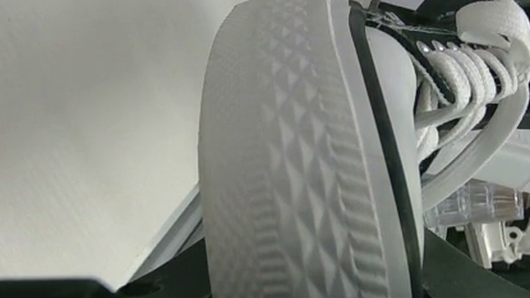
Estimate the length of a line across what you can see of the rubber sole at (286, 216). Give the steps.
Real size ≈ 2.8 cm
Endpoints: (205, 227), (395, 203)
Size in pixels = √((395 − 205)² + (227 − 203)²) = 192 px
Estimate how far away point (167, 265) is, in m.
0.085
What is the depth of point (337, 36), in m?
0.082
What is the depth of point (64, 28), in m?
0.285
